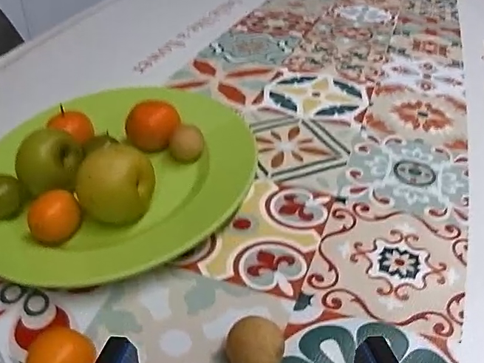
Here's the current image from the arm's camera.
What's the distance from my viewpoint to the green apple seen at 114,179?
Somewhere near 255 millimeters.

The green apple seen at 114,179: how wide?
The green apple seen at 114,179: about 48 millimeters.

